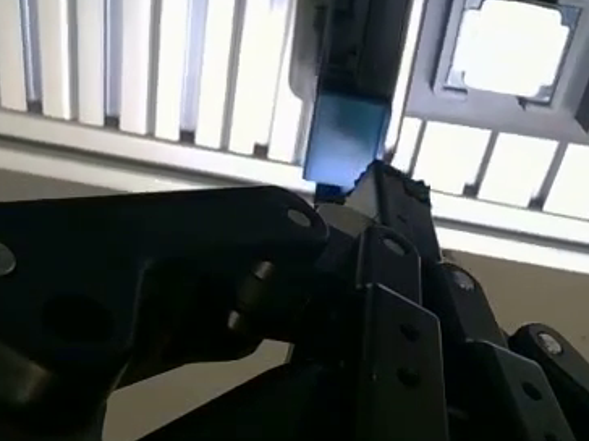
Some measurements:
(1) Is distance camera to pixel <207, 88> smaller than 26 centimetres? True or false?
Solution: false
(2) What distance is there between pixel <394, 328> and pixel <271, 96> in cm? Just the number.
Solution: 25.8
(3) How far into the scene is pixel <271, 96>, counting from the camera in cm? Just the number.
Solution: 33.5
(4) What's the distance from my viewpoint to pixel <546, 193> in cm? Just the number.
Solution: 34.7
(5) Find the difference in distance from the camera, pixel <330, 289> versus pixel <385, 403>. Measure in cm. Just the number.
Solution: 3.4
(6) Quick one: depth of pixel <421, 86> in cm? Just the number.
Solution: 31.3
